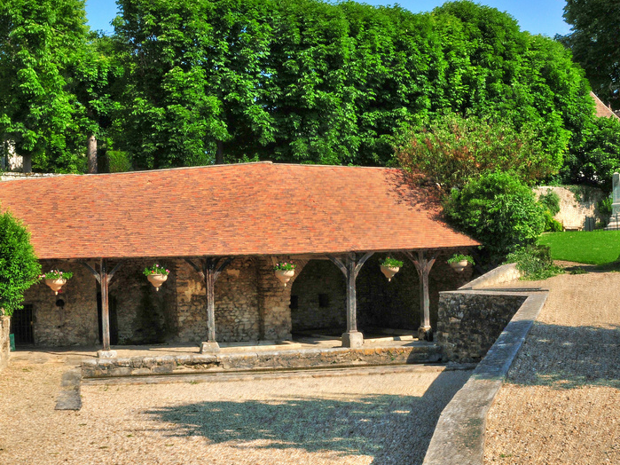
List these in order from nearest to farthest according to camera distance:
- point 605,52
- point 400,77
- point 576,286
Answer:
point 576,286, point 400,77, point 605,52

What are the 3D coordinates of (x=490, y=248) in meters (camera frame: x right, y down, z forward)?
(4.97, 0.46, 17.78)

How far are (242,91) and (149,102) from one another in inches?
133

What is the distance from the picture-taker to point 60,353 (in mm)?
14593

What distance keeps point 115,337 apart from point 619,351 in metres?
12.6

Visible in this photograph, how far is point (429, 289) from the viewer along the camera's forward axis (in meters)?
19.4

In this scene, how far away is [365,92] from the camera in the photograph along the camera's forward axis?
25083 millimetres

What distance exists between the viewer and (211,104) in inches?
887

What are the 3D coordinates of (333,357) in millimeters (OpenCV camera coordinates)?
(504, 2643, 13538)

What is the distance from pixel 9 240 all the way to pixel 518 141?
15.5 metres

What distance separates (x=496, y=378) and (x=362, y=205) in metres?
10.6

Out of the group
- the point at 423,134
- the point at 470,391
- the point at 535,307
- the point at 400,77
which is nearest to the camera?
the point at 470,391

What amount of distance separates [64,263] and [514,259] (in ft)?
38.0

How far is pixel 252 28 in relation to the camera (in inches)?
931

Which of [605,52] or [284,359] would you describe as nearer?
[284,359]

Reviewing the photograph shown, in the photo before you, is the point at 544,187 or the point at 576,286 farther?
the point at 544,187

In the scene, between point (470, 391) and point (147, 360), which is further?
point (147, 360)

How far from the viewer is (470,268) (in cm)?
1803

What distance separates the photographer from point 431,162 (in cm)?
2012

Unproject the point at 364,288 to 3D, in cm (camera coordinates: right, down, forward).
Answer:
(177, 182, 2067)

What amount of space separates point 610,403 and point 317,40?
20.5 metres

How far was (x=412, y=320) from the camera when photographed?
19651 millimetres

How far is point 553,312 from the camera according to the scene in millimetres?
10933
